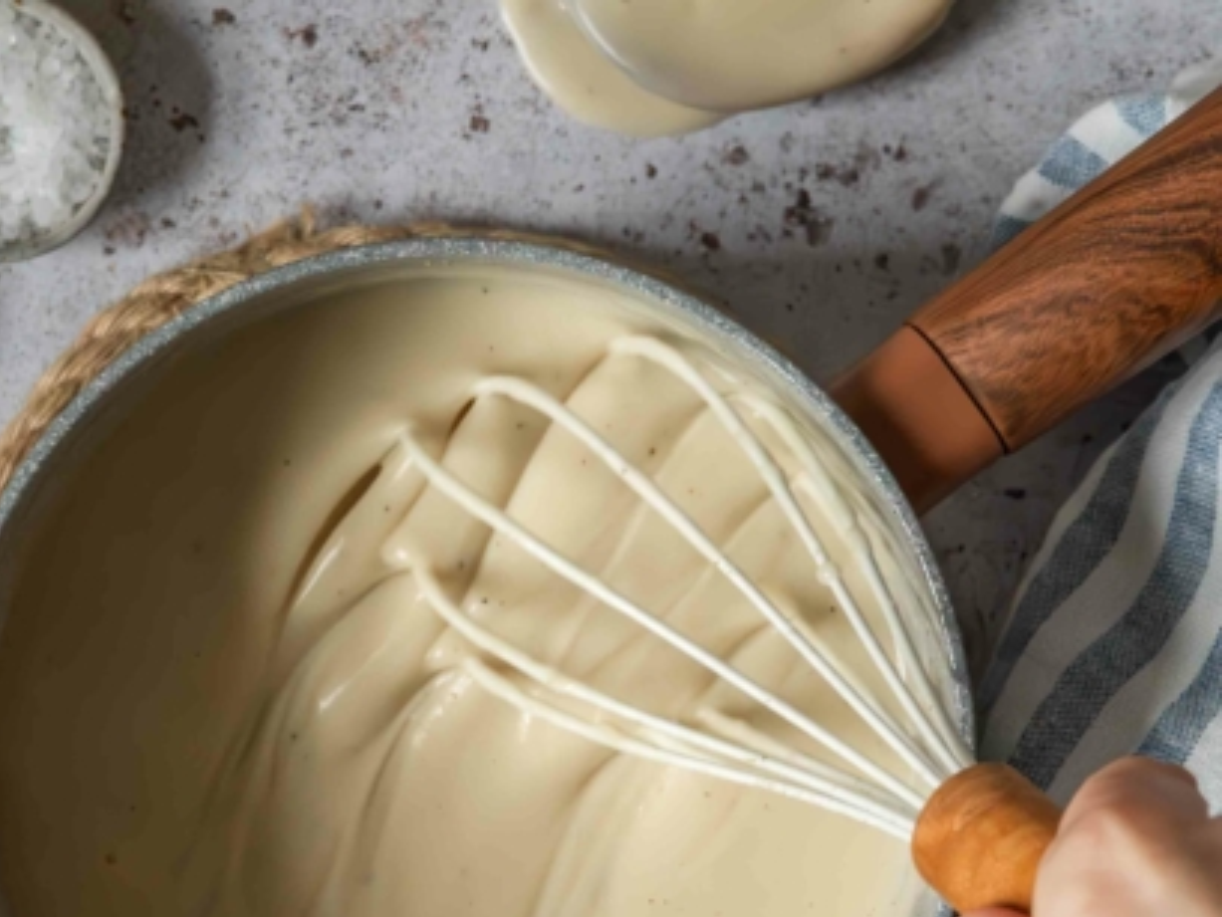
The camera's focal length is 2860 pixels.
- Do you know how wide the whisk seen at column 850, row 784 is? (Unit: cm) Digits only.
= 5.5
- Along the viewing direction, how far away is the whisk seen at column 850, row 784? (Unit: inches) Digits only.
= 19.3
